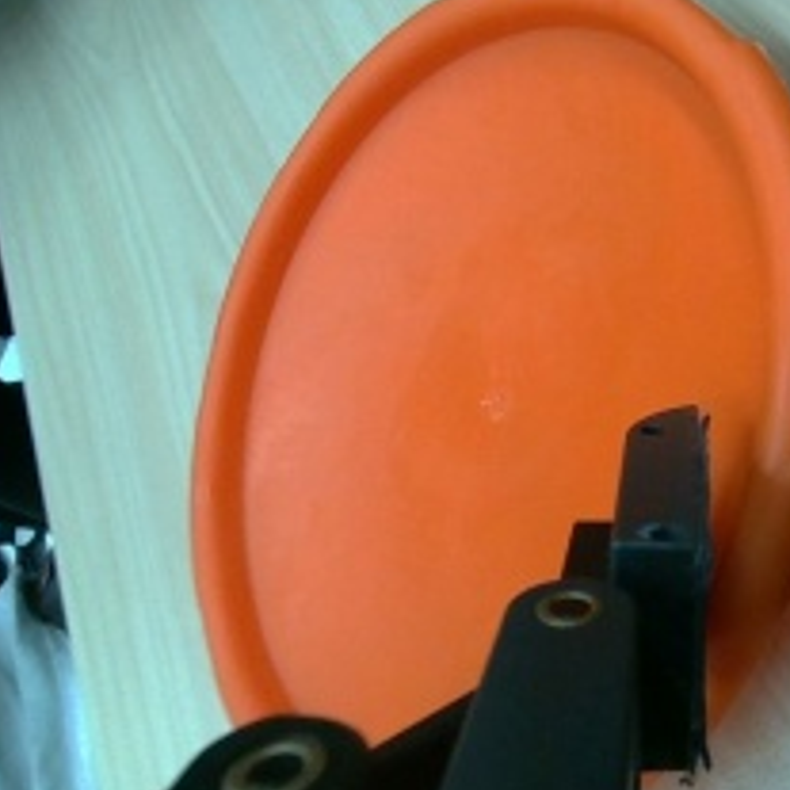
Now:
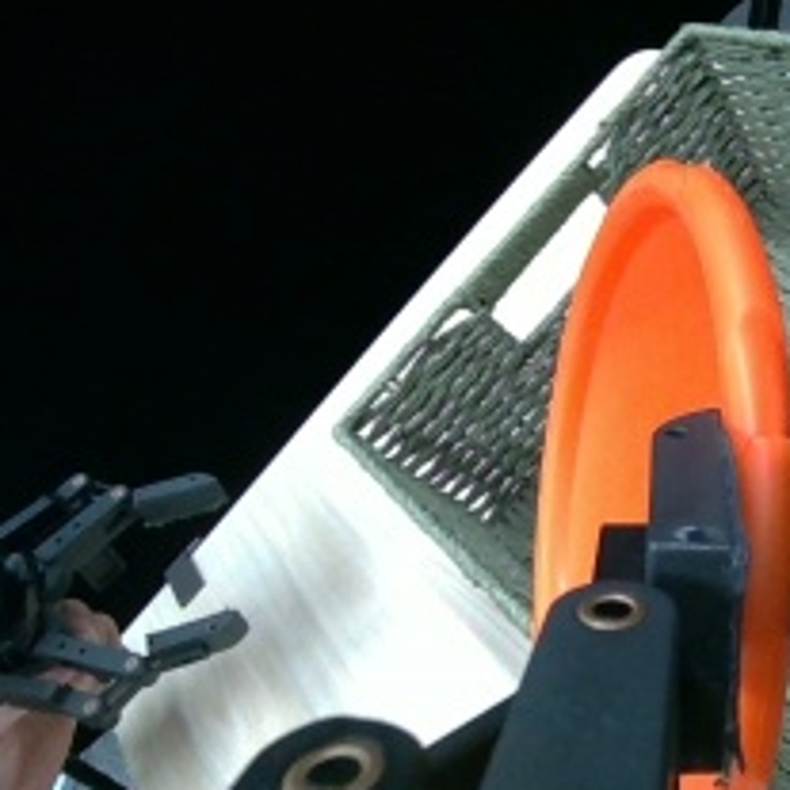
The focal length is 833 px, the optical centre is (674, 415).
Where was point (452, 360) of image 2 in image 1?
out of view
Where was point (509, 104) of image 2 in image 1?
out of view
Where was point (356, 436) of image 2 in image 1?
out of view
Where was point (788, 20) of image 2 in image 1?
out of view
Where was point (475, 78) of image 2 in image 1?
out of view
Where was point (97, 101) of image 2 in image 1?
out of view
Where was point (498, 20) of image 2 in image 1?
out of view
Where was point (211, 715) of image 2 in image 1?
out of view
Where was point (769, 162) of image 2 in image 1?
out of view
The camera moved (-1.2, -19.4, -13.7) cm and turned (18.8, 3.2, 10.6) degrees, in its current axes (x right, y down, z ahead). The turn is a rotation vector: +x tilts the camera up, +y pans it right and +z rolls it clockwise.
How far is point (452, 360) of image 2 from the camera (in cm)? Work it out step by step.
In image 1: out of view, so can't triangulate
Depth ≈ 39.1 cm
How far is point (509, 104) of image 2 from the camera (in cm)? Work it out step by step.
In image 1: out of view, so can't triangulate
Depth ≈ 133.6 cm
